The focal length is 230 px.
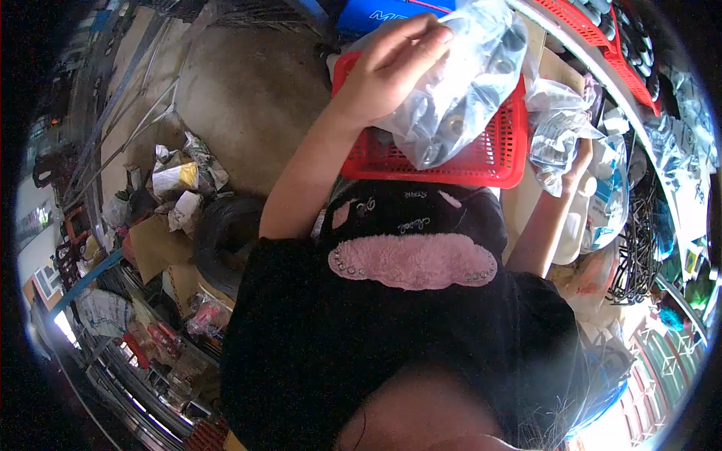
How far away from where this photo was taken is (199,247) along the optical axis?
837 mm

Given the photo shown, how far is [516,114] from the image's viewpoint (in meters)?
0.245

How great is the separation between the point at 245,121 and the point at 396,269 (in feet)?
3.650

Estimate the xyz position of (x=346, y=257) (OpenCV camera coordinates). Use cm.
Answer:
(-2.4, 3.0, 21.9)

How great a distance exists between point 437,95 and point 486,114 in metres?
0.056

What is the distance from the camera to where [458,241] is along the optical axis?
0.778 feet

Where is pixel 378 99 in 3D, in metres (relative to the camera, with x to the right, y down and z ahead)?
(0.004, -0.096, 0.158)

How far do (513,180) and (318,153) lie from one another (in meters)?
0.258

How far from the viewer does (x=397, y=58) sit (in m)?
0.139

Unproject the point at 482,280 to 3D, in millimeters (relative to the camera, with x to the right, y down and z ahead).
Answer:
(107, 54, 203)

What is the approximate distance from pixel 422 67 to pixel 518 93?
0.197 metres

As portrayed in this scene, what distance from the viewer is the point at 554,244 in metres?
0.292

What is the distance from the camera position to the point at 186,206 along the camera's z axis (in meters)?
0.799

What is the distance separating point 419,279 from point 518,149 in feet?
0.742

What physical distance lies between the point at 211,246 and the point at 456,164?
0.987m

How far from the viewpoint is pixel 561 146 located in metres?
0.213

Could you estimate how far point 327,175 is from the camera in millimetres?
264

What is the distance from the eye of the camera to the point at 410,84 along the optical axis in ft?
0.486
